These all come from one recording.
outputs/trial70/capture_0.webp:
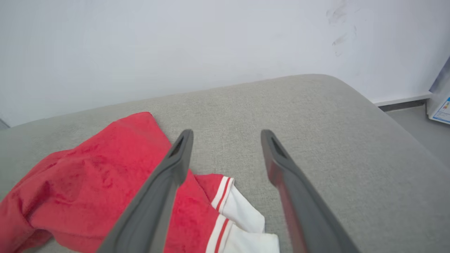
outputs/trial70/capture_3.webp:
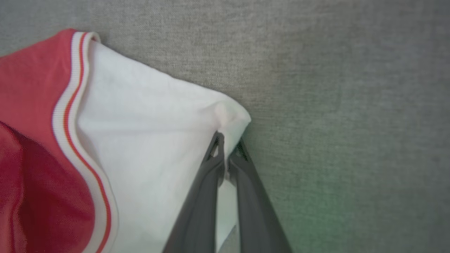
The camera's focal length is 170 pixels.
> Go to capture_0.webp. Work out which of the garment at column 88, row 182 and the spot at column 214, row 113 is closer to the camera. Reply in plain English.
The garment at column 88, row 182 is closest.
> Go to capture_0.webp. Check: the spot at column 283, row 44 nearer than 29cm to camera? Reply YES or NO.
NO.
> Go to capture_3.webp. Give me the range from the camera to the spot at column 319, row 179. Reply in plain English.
Approximately 8.8cm.
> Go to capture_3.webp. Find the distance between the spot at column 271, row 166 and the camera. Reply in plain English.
The spot at column 271, row 166 sits about 9.1cm away.
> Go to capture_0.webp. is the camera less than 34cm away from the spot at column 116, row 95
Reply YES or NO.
NO.
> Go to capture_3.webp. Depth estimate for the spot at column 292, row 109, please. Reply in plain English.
The camera is 8.5cm from the spot at column 292, row 109.
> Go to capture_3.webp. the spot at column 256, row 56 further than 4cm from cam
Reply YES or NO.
YES.
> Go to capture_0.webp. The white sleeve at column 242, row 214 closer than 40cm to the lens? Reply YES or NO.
YES.
